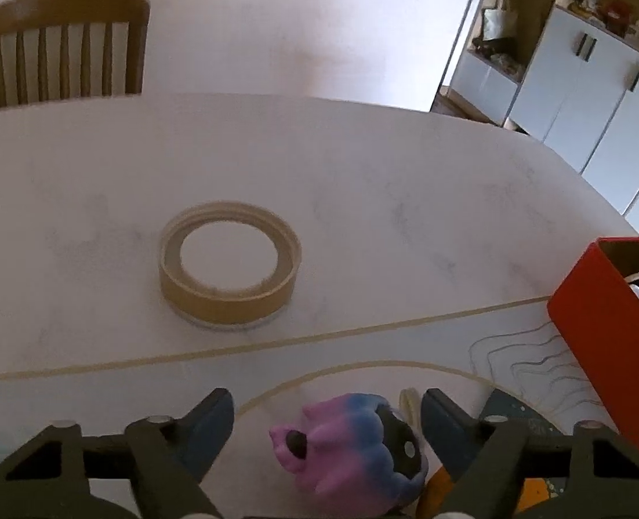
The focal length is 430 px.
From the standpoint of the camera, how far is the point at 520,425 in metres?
0.092

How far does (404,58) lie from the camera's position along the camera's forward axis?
1.115 meters

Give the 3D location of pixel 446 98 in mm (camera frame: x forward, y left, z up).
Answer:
(2802, -877, 1133)

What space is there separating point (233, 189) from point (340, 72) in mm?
921

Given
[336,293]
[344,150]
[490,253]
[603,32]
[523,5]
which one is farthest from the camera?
[523,5]

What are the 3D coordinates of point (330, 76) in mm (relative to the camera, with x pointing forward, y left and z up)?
(1093, -28, 492)

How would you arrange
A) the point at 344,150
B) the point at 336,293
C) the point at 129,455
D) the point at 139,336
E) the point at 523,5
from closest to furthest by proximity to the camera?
the point at 129,455 → the point at 139,336 → the point at 336,293 → the point at 344,150 → the point at 523,5

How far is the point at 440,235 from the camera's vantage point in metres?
0.311

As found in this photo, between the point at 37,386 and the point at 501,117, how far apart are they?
275.5 centimetres

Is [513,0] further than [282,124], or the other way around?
[513,0]

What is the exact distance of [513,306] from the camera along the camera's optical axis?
272 mm

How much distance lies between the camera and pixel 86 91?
82.9 centimetres

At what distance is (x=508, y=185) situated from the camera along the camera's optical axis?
1.325 feet

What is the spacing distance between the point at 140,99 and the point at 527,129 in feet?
7.872

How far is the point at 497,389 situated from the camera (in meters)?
0.219

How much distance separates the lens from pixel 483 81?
2.529 metres

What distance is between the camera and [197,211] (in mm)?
236

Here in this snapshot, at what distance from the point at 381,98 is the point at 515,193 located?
2.923 feet

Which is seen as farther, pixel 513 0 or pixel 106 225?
pixel 513 0

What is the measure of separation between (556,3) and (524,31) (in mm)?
555

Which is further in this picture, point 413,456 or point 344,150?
point 344,150

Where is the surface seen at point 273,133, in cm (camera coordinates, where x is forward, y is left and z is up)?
(36.8, 4.0, 11.1)

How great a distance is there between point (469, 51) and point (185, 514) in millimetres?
3099
